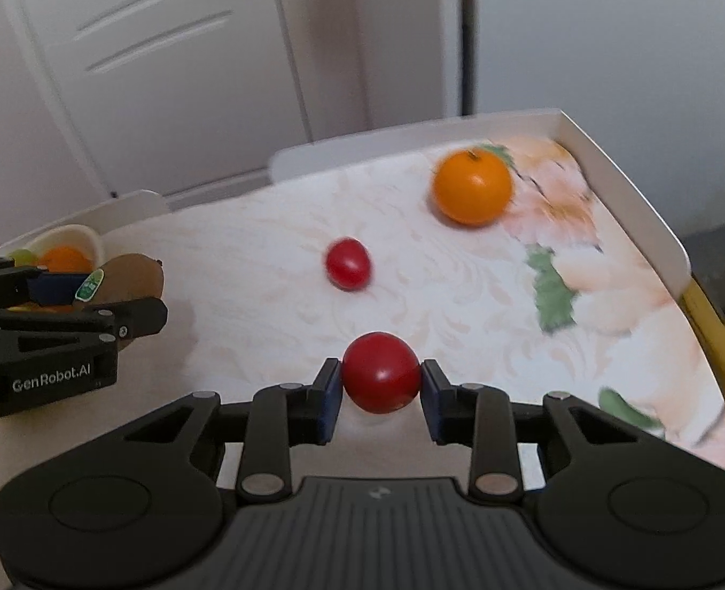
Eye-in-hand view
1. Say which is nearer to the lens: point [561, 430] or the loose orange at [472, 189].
point [561, 430]
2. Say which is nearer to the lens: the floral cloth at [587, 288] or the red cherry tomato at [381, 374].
red cherry tomato
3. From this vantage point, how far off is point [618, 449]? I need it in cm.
5.9
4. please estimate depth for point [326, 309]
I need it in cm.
25.6
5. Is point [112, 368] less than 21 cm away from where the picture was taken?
Yes.
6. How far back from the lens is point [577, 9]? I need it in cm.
28.8
